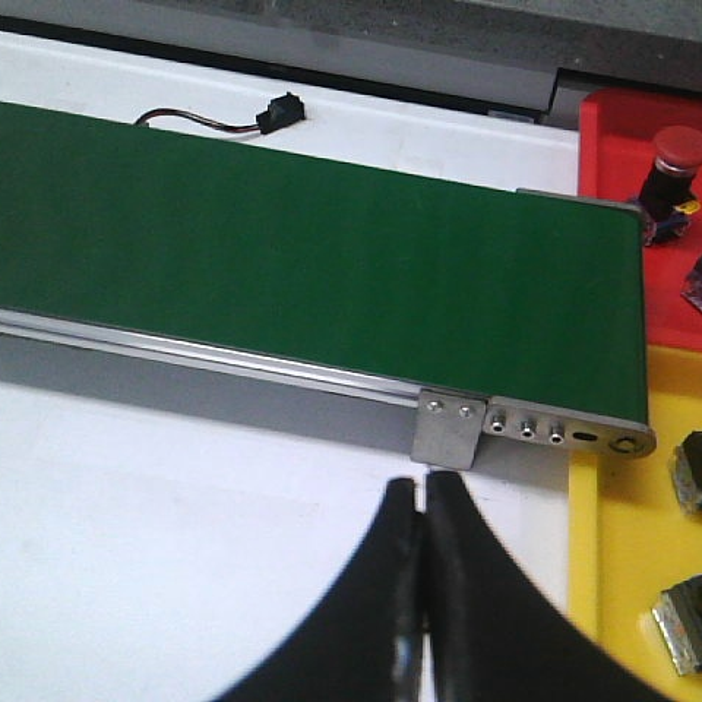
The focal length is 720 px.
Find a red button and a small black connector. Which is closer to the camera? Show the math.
Red button: pixel (683, 146), depth ≈ 46.0 cm
Small black connector: pixel (284, 110), depth ≈ 55.9 cm
Depths: 46.0 < 55.9
Answer: red button
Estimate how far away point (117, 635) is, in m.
0.33
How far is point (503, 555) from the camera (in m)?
0.09
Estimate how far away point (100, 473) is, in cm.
37.8
